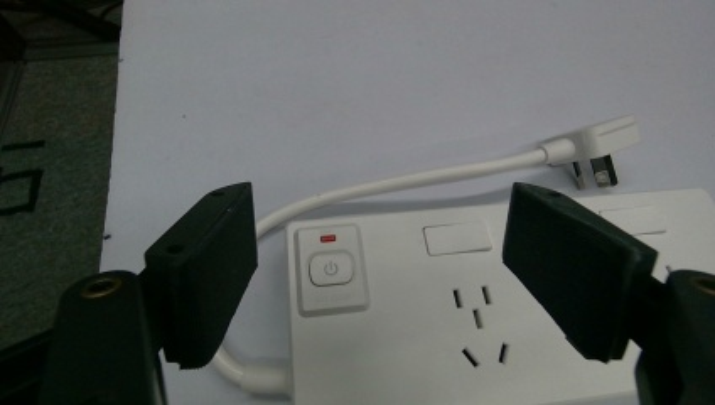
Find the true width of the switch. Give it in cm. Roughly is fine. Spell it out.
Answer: two centimetres
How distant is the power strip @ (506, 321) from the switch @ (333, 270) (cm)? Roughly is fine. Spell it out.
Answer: eight centimetres
